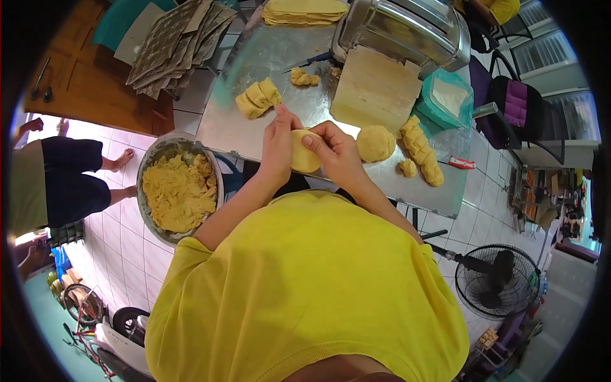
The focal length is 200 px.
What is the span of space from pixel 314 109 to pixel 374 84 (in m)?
0.139

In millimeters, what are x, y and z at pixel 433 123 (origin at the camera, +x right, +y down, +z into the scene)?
(321, -179, 407)

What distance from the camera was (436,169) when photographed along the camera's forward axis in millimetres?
383

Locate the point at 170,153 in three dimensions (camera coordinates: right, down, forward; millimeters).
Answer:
(-542, -156, 614)

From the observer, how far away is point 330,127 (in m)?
0.261

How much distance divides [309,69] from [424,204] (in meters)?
0.527

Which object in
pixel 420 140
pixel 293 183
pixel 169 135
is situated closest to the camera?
pixel 420 140

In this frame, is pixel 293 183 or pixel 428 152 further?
pixel 293 183

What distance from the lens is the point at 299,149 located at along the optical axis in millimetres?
289

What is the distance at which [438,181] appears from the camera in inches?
15.53

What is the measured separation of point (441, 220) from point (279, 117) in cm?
131.5

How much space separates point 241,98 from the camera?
0.344 m

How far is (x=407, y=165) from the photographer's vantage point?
0.374m

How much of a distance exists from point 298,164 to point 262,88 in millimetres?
177

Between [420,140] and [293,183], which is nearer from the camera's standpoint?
[420,140]

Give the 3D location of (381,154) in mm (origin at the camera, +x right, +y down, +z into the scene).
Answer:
(140, -74, 353)

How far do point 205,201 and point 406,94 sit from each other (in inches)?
27.72

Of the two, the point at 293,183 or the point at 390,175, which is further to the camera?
the point at 293,183

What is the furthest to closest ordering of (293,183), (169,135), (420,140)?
(293,183) > (169,135) > (420,140)

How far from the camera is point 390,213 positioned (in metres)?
0.297

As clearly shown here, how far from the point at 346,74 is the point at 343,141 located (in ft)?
0.614

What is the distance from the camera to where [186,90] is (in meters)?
0.913

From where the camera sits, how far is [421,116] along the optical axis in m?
0.405
